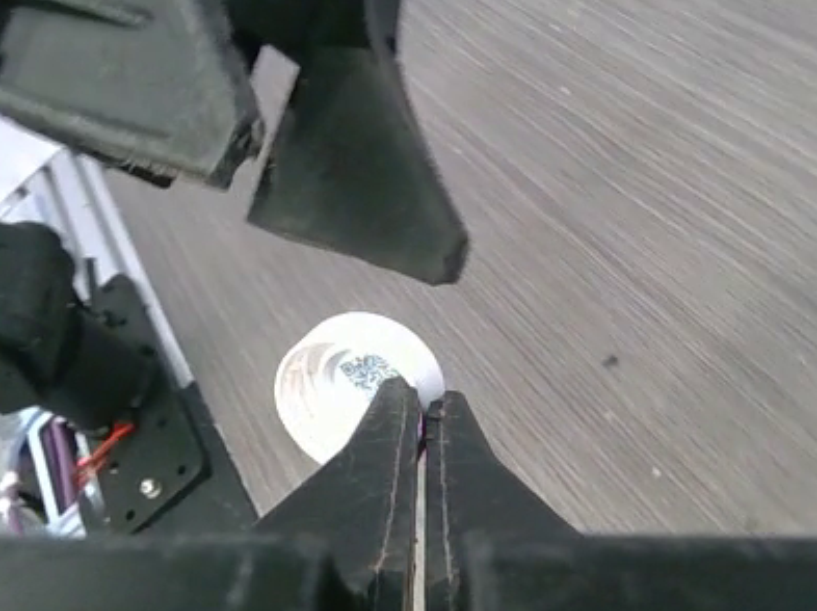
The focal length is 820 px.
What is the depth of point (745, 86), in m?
0.42
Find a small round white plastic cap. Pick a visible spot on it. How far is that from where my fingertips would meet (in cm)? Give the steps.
Where the fingertips would meet: pixel (422, 405), depth: about 14.9 cm
Small round white plastic cap: pixel (331, 375), depth: about 14.6 cm
Forward = object depth - fingertip depth = 14.6 - 14.9 = -0.3 cm
Right of the fingertips: about -1.6 cm
Down from the fingertips: about -0.6 cm
Straight-line distance = sqrt(forward^2 + right^2 + down^2) = sqrt((-0.3)^2 + (-1.6)^2 + (-0.6)^2) = 1.7 cm
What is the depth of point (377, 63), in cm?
22.2
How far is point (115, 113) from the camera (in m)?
0.15
